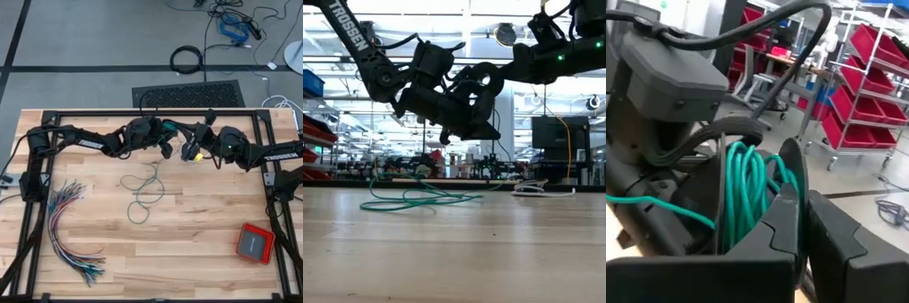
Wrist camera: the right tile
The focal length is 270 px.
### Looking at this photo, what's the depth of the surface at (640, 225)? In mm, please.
~184 mm

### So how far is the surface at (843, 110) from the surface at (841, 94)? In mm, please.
~200 mm

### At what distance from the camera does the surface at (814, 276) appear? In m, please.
~0.083 m

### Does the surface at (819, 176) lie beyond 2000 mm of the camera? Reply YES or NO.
YES

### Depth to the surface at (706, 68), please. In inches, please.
~7.6 in

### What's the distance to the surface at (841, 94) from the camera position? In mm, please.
~3011 mm

